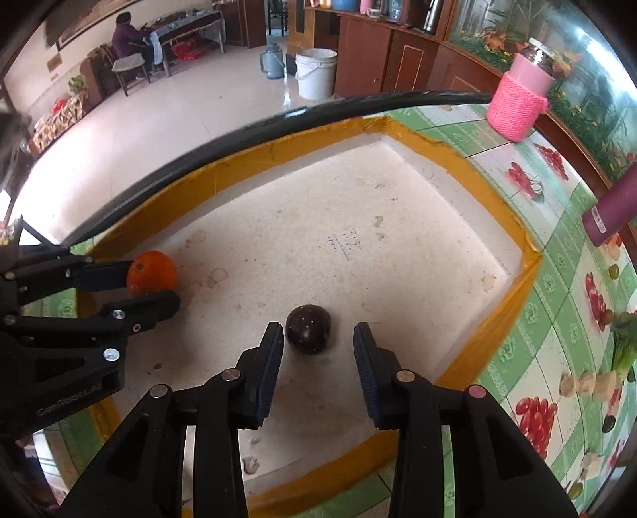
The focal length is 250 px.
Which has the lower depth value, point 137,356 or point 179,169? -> Point 137,356 is closer to the camera.
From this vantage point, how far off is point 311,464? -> Roughly 0.103 m.
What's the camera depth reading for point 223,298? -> It's 0.148 m away.
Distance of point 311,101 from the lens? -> The camera is 1.525 m from point 311,101.
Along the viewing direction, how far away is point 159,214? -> 0.145 m from the camera.
